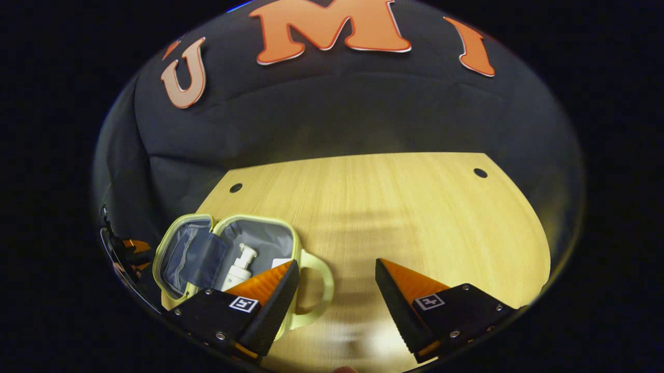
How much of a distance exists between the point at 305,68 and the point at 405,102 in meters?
0.27

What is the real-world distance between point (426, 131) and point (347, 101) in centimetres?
25.9

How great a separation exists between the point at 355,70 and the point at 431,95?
212 millimetres

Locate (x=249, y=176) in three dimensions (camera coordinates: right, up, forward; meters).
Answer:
(-0.323, 0.068, 0.577)

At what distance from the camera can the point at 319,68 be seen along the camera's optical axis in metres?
0.29

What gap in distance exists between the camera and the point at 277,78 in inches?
12.14

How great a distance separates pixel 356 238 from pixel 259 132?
0.44 meters

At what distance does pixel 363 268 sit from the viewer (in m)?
0.28

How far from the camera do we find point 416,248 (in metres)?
0.29

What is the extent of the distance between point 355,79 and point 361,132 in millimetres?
184

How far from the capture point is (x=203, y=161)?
0.55m

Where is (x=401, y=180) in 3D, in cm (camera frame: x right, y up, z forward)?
(19.0, 3.9, 44.5)

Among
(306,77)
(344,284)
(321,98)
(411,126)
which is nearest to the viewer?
(344,284)

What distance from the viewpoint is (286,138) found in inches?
19.05

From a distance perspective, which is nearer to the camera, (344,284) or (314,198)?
(344,284)

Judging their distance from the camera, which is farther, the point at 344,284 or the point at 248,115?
the point at 248,115

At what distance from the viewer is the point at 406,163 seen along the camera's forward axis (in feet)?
1.63

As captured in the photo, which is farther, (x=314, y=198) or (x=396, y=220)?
(x=314, y=198)

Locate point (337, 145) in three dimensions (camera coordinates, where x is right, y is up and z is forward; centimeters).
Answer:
(1.2, 16.7, 50.7)

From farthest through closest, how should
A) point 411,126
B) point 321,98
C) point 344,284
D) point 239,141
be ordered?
point 239,141
point 411,126
point 321,98
point 344,284

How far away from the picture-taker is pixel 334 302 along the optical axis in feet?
0.76

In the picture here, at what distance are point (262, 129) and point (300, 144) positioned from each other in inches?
5.24

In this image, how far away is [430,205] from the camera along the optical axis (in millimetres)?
362
